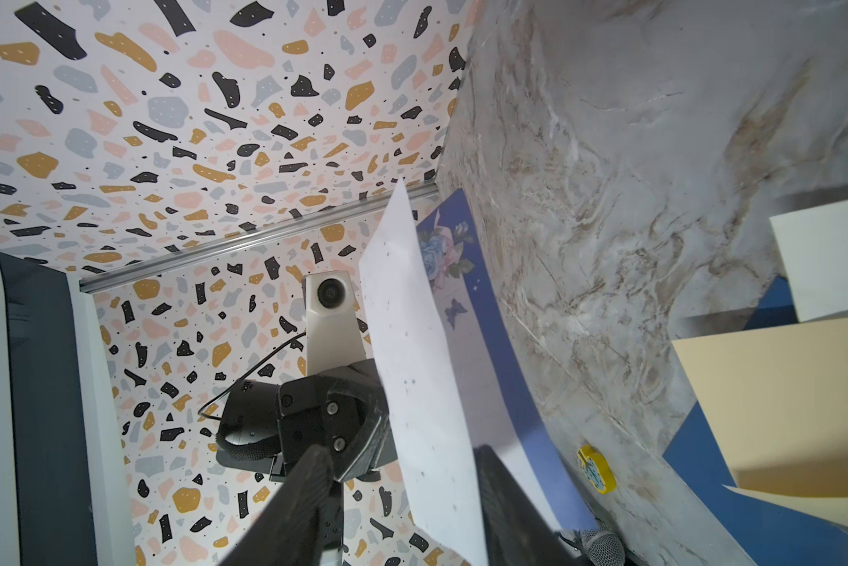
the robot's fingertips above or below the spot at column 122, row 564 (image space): above
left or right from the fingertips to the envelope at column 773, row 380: right
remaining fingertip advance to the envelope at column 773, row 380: 96 millimetres
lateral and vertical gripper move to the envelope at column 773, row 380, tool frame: right: 239 millimetres and down: 57 millimetres
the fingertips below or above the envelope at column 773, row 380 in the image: below
